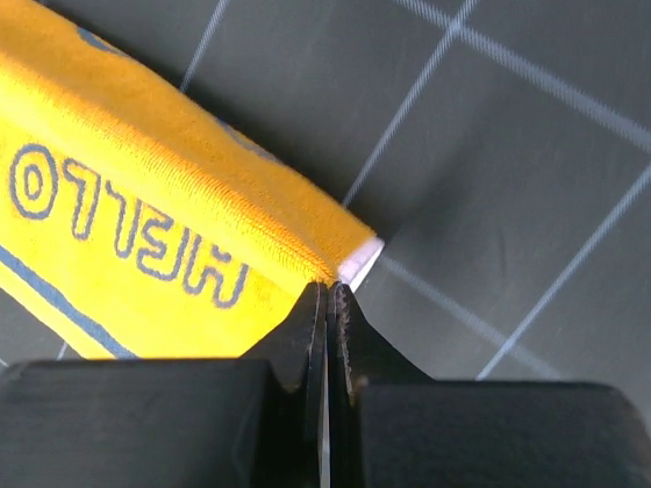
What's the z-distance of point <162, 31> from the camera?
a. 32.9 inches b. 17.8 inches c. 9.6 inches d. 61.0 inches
c.

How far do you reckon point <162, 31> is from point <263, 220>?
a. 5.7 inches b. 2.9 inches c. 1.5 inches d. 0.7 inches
a.

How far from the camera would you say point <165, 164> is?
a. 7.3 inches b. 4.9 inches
a.

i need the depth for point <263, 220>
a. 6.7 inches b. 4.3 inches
a.

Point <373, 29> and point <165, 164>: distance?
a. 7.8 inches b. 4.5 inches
b.

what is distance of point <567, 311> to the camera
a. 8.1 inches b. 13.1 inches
a.

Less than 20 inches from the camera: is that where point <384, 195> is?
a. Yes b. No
a.

